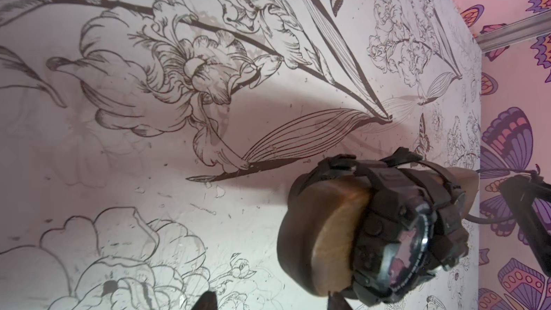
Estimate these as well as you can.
Image-frame vertical shift to point the gripper at the chunky round black digital watch located at [411, 238] ... up
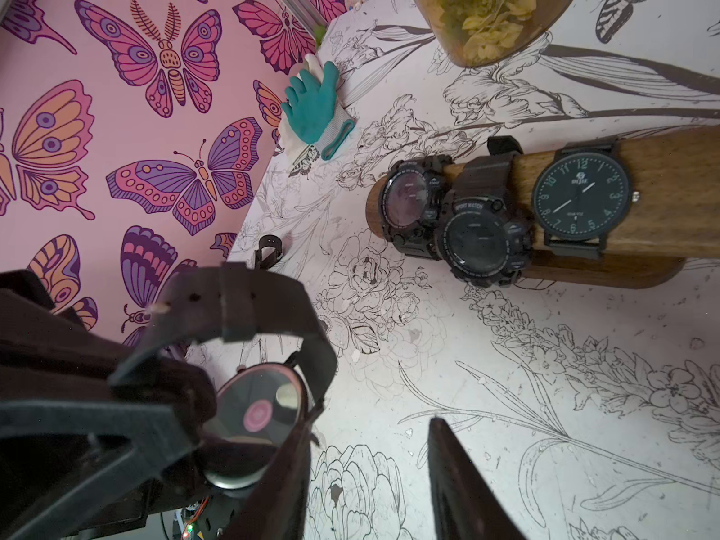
Image-frame vertical shift to point the gripper at the round-dial watch located at [584, 195] ... up
